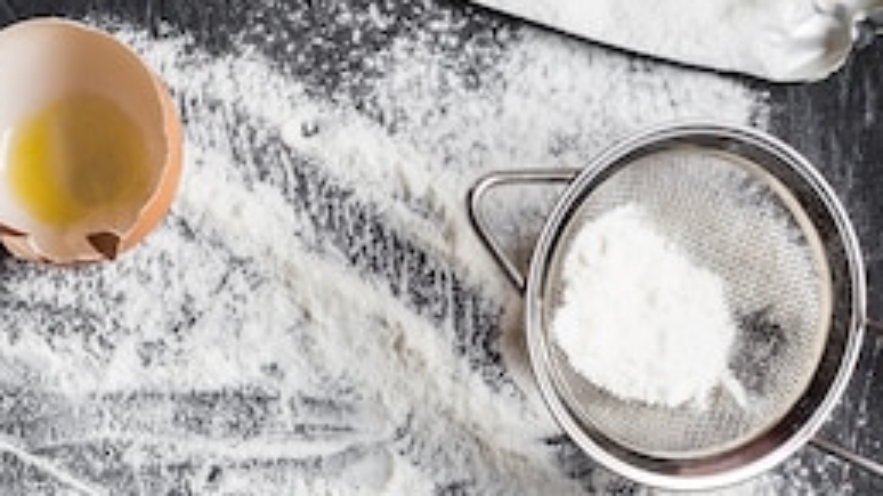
The distance from the camera to the egg yolk at (80, 162) comes out to 746 mm.
From where the picture was taken, the surface at (231, 258) is about 759 mm away.
Measured in 3D, the distance from the egg yolk at (80, 162) to the surface at (508, 200) is 88 mm.
The scene depth at the surface at (508, 200) is 756 mm.
The surface at (422, 155) appears at a camera distance of 757 mm.
